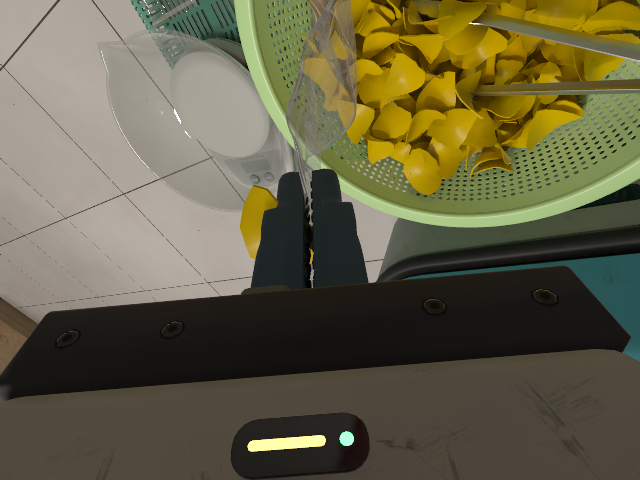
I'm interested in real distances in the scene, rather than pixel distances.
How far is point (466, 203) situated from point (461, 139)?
0.191 ft

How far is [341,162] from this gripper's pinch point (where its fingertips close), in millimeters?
202

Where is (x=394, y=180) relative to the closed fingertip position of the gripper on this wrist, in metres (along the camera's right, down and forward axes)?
(0.076, -0.036, 0.201)

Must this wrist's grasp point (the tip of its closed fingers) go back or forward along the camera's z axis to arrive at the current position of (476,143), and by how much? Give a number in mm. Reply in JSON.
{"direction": "forward", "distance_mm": 154}

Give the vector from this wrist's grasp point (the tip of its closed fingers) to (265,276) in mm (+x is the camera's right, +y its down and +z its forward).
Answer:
(-11, 31, -60)

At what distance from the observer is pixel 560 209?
0.986 feet

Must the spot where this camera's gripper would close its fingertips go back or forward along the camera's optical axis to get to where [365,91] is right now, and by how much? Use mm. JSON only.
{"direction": "forward", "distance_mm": 157}

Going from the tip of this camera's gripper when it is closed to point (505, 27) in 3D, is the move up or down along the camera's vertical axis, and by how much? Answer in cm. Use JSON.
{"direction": "up", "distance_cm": 12.8}

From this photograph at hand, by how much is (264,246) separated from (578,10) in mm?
296

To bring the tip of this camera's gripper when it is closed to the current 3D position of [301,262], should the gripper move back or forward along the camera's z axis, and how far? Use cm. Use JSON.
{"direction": "back", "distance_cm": 5.5}

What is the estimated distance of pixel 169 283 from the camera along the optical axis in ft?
3.520

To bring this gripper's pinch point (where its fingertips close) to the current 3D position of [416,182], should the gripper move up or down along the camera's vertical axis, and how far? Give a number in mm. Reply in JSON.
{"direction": "up", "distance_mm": 32}

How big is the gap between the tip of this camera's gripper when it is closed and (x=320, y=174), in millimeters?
14

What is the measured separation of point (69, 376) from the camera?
6.6cm

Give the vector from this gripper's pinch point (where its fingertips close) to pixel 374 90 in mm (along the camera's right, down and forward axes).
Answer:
(51, -108, 162)

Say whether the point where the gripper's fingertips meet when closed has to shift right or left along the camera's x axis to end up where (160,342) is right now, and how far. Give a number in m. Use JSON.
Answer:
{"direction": "left", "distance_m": 0.026}

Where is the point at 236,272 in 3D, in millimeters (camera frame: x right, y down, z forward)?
(-202, 79, 913)

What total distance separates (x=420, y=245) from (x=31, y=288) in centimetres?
167.7

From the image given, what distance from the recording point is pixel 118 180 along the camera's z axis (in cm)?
81.6

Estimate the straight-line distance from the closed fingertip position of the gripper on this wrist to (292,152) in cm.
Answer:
30.2
